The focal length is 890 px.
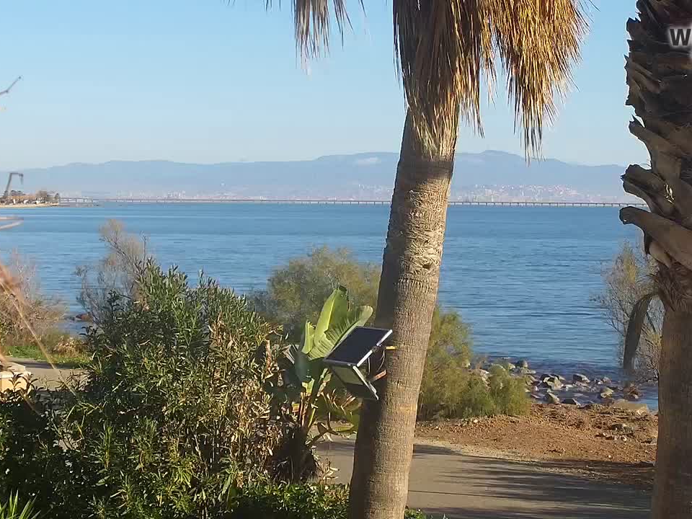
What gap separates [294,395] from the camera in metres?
7.65

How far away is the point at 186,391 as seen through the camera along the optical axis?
251 inches

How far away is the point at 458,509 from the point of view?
9.20 meters

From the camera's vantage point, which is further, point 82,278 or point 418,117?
point 82,278

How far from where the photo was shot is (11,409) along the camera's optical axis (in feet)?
22.8

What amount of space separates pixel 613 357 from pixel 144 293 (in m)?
28.6

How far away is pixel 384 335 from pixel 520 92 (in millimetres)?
1771

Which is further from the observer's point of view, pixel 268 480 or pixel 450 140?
pixel 268 480

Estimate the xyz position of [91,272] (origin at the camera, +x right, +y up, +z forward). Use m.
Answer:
(-9.31, -0.46, 32.51)

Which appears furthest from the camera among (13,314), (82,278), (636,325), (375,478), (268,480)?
(82,278)

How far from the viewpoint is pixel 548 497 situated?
33.6 ft

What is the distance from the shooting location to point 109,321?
6.91 meters

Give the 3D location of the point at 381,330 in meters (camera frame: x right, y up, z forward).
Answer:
(0.23, -0.46, 5.78)

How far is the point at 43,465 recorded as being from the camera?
6680 millimetres

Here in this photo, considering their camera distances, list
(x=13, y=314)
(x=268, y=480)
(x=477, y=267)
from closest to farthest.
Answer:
(x=268, y=480) → (x=13, y=314) → (x=477, y=267)

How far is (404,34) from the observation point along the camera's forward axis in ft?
17.9

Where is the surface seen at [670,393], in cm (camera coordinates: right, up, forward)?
(135, -56, 374)

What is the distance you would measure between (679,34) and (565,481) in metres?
8.57

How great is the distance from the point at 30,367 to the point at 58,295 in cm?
1279

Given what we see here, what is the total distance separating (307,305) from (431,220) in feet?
45.6

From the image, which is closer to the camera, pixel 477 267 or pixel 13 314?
pixel 13 314

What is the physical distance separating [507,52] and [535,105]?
1.41ft

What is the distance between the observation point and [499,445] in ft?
48.0
